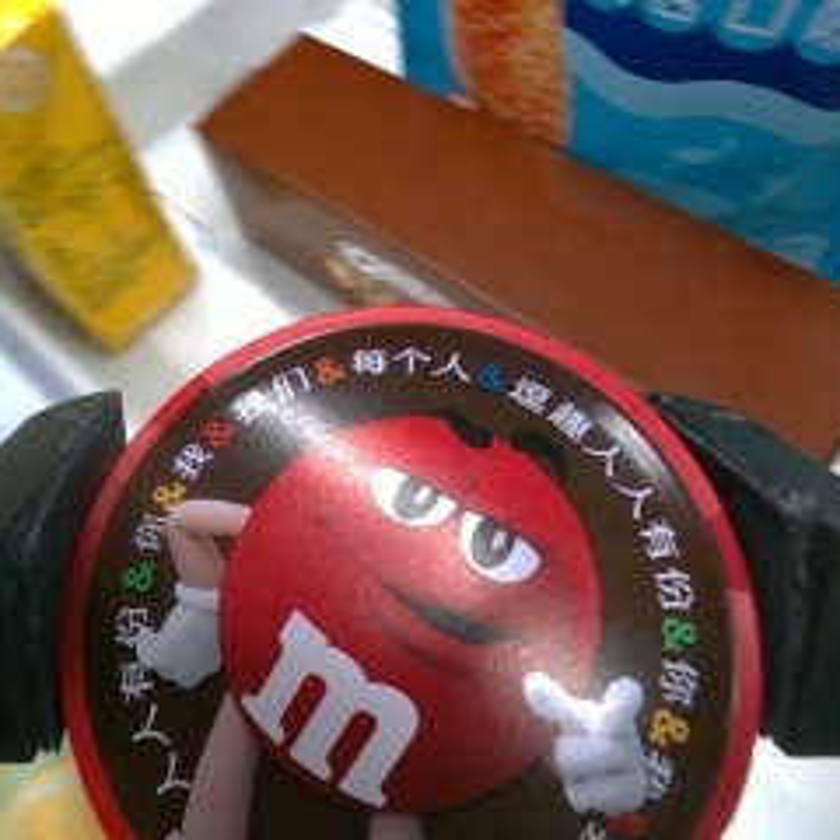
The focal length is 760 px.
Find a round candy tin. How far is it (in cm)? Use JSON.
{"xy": [414, 621], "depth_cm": 6.9}
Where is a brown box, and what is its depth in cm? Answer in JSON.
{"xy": [425, 208], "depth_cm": 19.4}
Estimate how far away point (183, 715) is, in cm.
7.0
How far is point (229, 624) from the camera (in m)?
0.071
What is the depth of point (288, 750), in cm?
6.7
